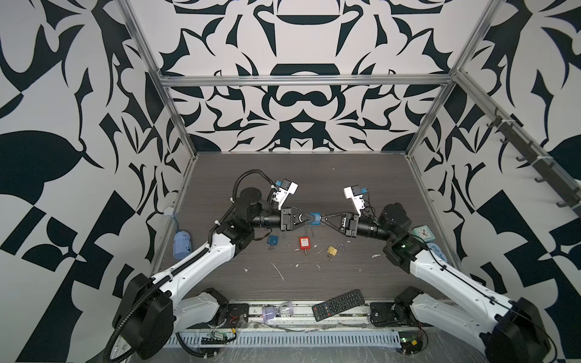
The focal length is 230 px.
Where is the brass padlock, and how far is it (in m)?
(333, 250), 0.898 m
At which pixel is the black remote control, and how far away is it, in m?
(322, 311), 0.756 m
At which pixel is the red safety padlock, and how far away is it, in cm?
(304, 242), 89.8 cm
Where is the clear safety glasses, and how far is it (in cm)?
(286, 309), 75.7 cm
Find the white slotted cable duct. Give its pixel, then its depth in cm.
(228, 338), 71.6 cm
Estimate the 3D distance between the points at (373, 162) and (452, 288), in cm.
85.0
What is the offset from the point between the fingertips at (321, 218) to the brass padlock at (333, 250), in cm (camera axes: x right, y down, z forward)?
7.6, 16.6, 22.0
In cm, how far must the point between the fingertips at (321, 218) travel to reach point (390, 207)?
19.5
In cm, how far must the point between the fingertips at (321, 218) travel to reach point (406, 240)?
23.2
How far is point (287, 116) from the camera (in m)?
1.118
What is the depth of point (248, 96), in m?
1.034
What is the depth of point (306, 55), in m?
0.898
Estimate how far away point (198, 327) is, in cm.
72.8
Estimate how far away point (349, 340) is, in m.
0.716
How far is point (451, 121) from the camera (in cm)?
97.0
